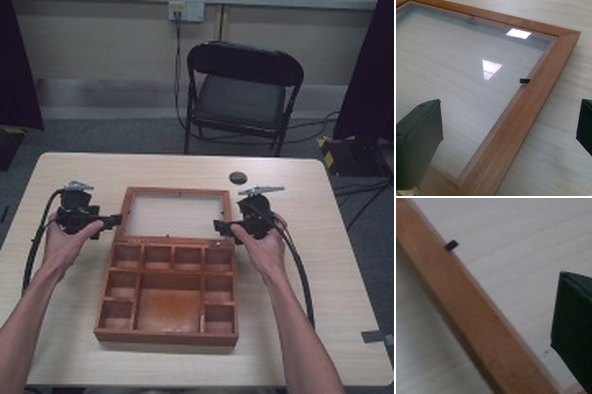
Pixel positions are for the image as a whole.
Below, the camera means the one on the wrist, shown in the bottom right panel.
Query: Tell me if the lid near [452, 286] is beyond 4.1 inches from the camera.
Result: Yes.
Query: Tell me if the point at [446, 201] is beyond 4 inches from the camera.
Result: Yes.
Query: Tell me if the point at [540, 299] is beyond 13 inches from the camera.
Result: No.
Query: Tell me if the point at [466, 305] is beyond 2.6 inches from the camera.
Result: Yes.
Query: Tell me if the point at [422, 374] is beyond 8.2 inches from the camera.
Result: No.
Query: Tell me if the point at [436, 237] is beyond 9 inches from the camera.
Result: No.
